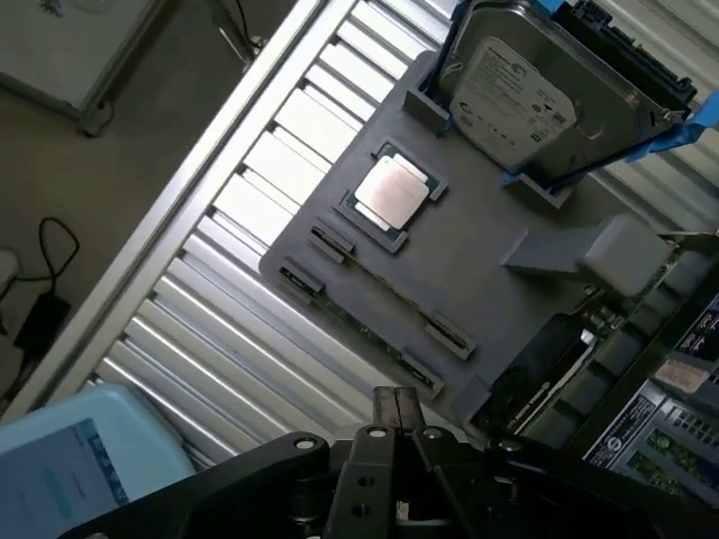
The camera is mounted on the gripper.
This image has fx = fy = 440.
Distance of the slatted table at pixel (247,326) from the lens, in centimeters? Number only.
34.3
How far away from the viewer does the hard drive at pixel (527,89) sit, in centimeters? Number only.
21.8
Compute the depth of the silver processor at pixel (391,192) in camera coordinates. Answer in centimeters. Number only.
31.2
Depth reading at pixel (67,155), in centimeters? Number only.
120.8
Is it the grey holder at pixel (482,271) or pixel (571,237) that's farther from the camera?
grey holder at pixel (482,271)
